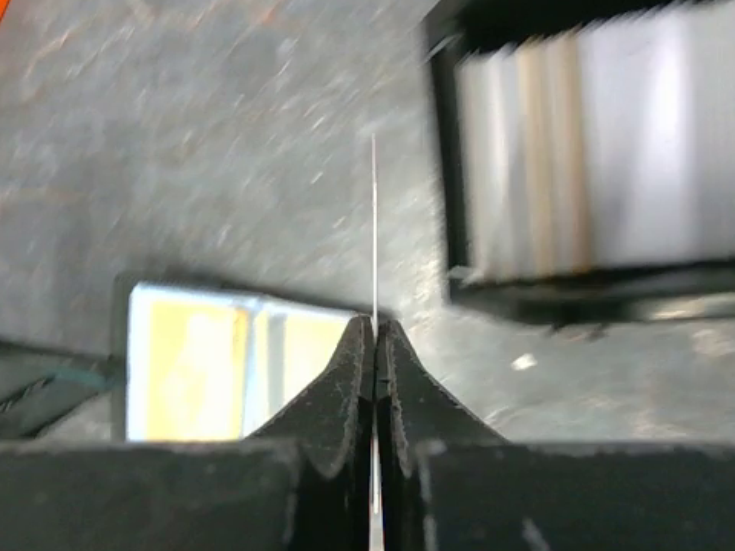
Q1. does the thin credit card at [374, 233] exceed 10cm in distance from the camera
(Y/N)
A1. Y

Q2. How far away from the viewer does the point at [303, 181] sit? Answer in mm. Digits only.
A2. 310

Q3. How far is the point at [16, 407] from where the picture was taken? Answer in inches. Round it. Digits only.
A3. 12

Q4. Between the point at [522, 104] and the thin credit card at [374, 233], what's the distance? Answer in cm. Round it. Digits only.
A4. 10

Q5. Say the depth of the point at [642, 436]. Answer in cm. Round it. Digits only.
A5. 26

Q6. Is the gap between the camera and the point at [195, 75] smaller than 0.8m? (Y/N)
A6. Y

